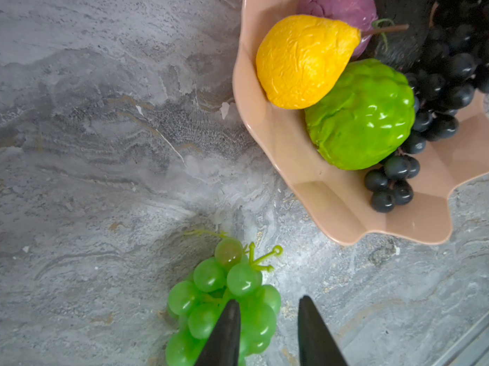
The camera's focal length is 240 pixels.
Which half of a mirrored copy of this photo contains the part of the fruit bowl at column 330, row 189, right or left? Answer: Left
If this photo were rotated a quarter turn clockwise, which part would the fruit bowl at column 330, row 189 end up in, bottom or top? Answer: Bottom
